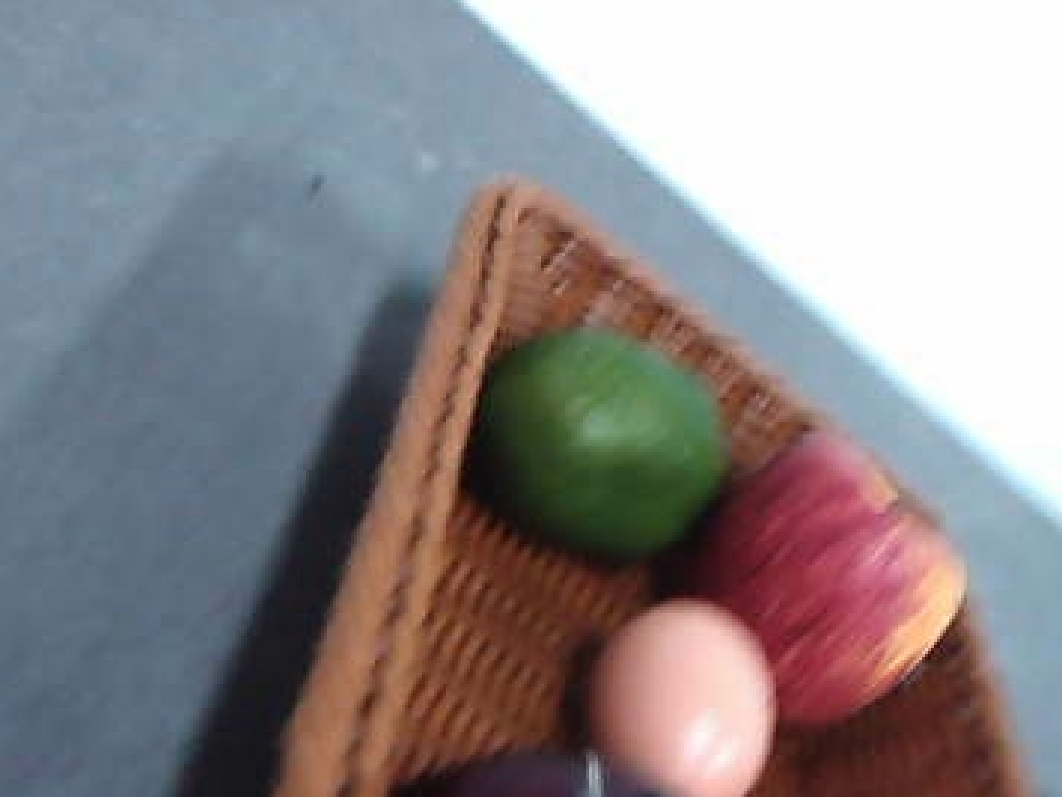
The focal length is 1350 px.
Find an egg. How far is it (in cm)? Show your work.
Position in the image: (679, 706)
Edges: (608, 642), (767, 757)
Size in pixels = √((767 − 608)² + (757 − 642)²) = 196 px
Real size ≈ 4.5 cm
Distance from the camera = focal length × real size / size in pixels = 1350 × 4.5 / 196 = 31.0 cm
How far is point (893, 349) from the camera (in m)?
0.788
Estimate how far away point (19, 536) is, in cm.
25.5
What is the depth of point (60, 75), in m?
0.362
